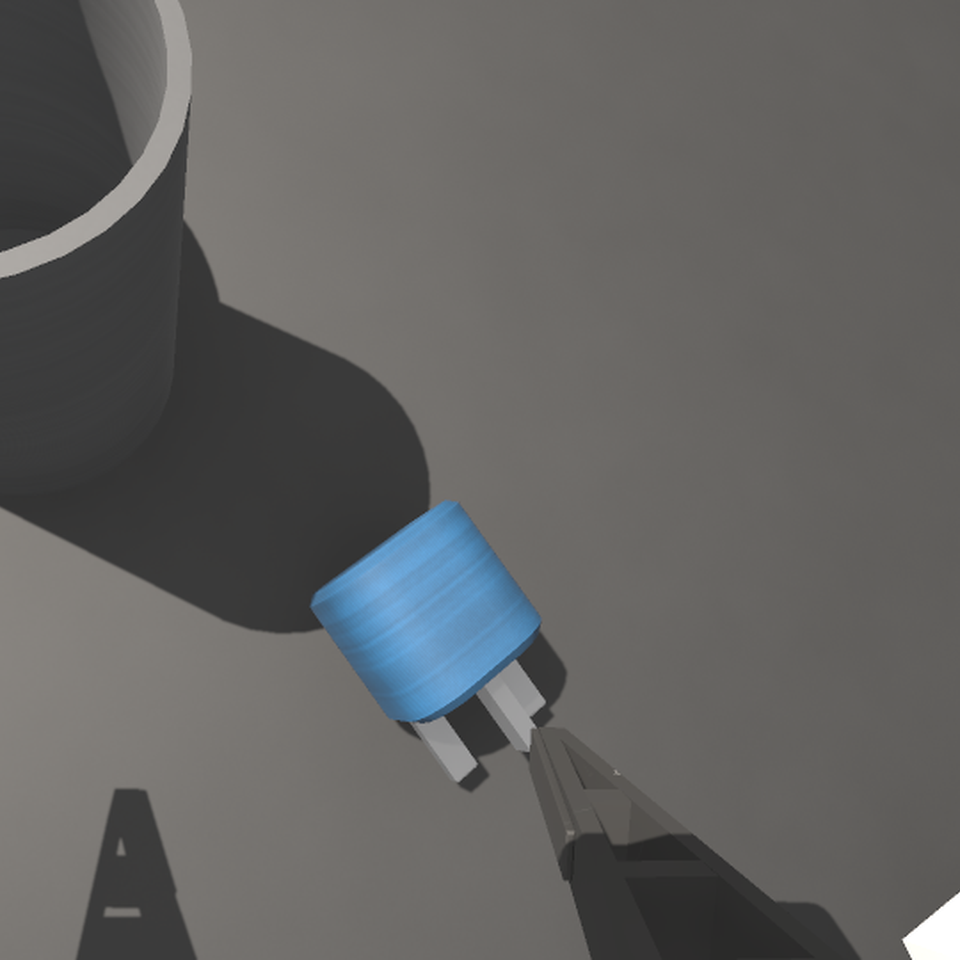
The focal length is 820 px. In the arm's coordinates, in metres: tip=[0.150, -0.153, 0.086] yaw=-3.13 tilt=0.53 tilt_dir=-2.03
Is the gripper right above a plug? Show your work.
Plug: pixel (436, 632)
Going straight down, the gripper lands at: (229, 733)
Gap right in the picture ≈ 0.035 m
Gap up in the picture ≈ 0.020 m
Picture right, in the arm's axes = (cos(yaw), sin(yaw)) = (cos(-3.13), sin(-3.13)) = (-1.000, -0.012)
Picture up, in the arm's axes = (-sin(yaw), cos(yaw)) = (0.012, -1.000)
Move = gap right * picture right + gap up * picture up = 0.035 * (-1.000, -0.012) + 0.020 * (0.012, -1.000) = (-0.035, -0.020) m
Goal = tip + move = (0.150, -0.153) + (-0.035, -0.020) = (0.115, -0.173) m
Length of the move = sqrt((-0.035)^2 + (-0.020)^2) = 0.040 m
Lined up (within 0.02 m)? 0.040 >= 0.02, so no
